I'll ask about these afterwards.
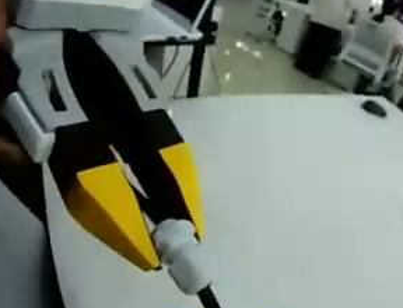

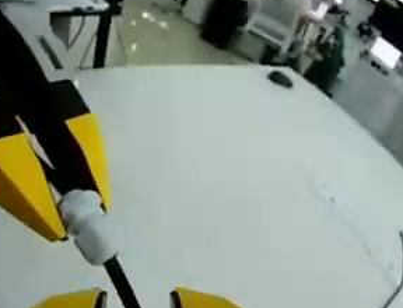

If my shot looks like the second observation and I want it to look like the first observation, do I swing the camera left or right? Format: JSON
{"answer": "left"}
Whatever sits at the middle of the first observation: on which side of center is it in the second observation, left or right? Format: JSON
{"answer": "left"}
